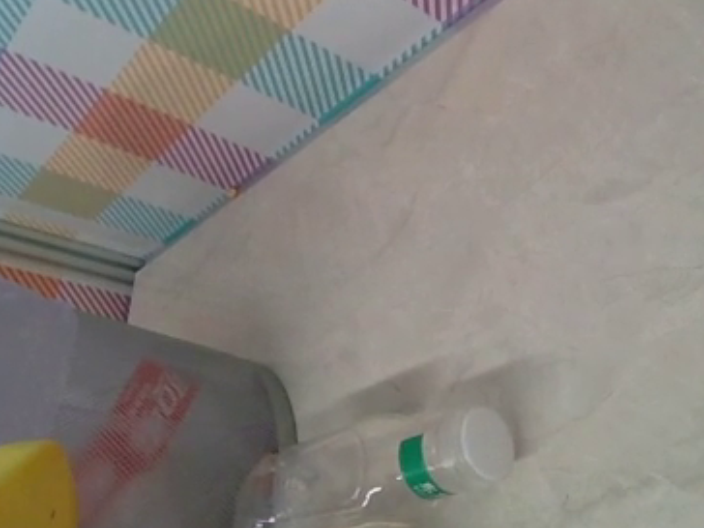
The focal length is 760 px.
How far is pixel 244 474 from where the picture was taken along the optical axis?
559 mm

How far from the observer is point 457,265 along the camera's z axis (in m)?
0.49

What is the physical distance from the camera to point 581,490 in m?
0.38

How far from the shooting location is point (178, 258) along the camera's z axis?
34.98 inches

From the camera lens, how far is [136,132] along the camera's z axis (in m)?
0.76

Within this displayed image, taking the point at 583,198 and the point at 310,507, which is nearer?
the point at 583,198

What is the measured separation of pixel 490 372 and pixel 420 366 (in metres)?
0.06

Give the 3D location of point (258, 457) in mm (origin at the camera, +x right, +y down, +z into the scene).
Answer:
(-67, 139, 573)

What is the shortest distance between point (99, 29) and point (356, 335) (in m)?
0.33

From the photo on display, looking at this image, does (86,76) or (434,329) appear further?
(86,76)

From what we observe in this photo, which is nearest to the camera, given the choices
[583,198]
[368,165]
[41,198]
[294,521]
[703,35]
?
[703,35]

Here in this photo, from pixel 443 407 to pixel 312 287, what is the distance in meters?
0.20

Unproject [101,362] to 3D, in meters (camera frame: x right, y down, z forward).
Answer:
(-0.165, 0.064, 0.524)

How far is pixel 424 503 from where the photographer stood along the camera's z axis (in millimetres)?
462

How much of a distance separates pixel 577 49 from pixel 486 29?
9.7 centimetres

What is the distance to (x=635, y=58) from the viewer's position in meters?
0.41

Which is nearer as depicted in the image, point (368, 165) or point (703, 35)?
point (703, 35)

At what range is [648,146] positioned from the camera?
0.39 m

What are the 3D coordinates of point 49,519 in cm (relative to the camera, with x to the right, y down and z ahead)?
(-3.5, 2.9, 9.4)

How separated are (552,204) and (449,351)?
4.42 inches

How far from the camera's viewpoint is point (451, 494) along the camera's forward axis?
16.09 inches

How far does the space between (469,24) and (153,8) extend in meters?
0.25

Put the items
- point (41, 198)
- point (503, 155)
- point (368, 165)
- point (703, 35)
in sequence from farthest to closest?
point (41, 198) > point (368, 165) > point (503, 155) > point (703, 35)
